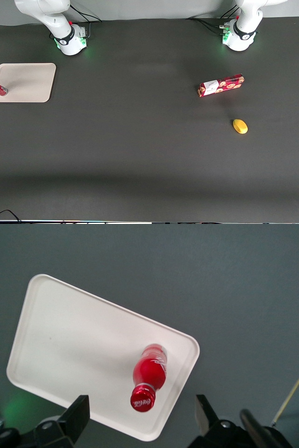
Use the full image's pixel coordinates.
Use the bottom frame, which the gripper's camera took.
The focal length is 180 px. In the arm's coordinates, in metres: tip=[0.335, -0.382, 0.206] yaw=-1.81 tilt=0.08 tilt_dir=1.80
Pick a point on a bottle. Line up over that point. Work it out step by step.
Bottle: pixel (150, 375)
Where the gripper would land: (141, 392)
Offset right in the image ~ 0.004 m
Offset up in the image ~ -0.001 m
Image right, in the arm's axes = (cos(yaw), sin(yaw)) = (cos(-1.81), sin(-1.81)) = (-0.237, -0.972)
Image up, in the arm's axes = (-sin(yaw), cos(yaw)) = (0.972, -0.237)
Move = offset right * image right + offset up * image up = 0.004 * (-0.237, -0.972) + (-0.001) * (0.972, -0.237) = (-0.002, -0.004) m
New position = tip + move = (0.335, -0.382) + (-0.002, -0.004) = (0.333, -0.386) m
Length of the move = sqrt((-0.002)**2 + (-0.004)**2) = 0.004 m
Lined up before moving (within 0.02 m)? 0.004 < 0.02, so yes
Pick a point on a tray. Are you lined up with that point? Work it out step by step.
Tray: pixel (75, 350)
Where the gripper would land: (141, 392)
Offset right in the image ~ -0.164 m
Offset up in the image ~ -0.007 m (measured parallel to the ground, though from here the point appears above the landing spot)
Image right, in the arm's axes = (cos(yaw), sin(yaw)) = (cos(-1.81), sin(-1.81)) = (-0.237, -0.972)
Image up, in the arm's axes = (-sin(yaw), cos(yaw)) = (0.972, -0.237)
Move = offset right * image right + offset up * image up = -0.164 * (-0.237, -0.972) + (-0.007) * (0.972, -0.237) = (0.032, 0.161) m
New position = tip + move = (0.335, -0.382) + (0.032, 0.161) = (0.367, -0.221) m
Length of the move = sqrt(0.032**2 + 0.161**2) = 0.164 m
Lined up (within 0.02 m)? 0.164 >= 0.02, so no
